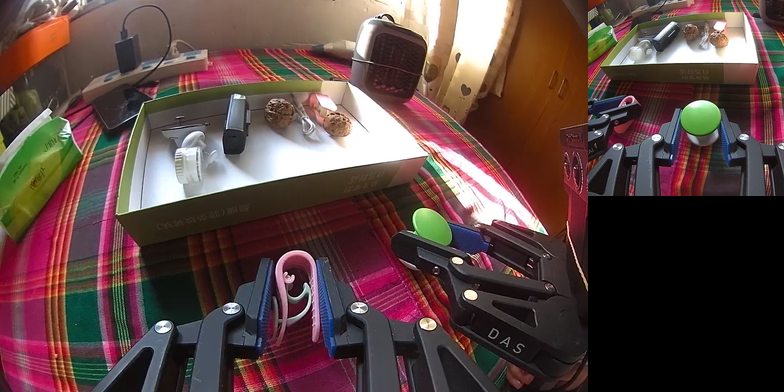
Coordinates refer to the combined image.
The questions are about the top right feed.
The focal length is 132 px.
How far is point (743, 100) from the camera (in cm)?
14.2
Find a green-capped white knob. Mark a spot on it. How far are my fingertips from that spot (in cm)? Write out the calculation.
Where the fingertips would meet: pixel (699, 115), depth ≈ 12.9 cm
Green-capped white knob: pixel (700, 121), depth ≈ 10.0 cm
Ahead = object depth - fingertip depth = 10.0 - 12.9 = -2.9 cm
Right of the fingertips ≈ 0.1 cm
Down from the fingertips ≈ -0.4 cm
Distance = sqrt(ahead^2 + right^2 + down^2) = sqrt((-2.9)^2 + 0.1^2 + (-0.4)^2) = 2.9 cm
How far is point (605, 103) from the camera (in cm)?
12.8
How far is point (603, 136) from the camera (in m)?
0.076
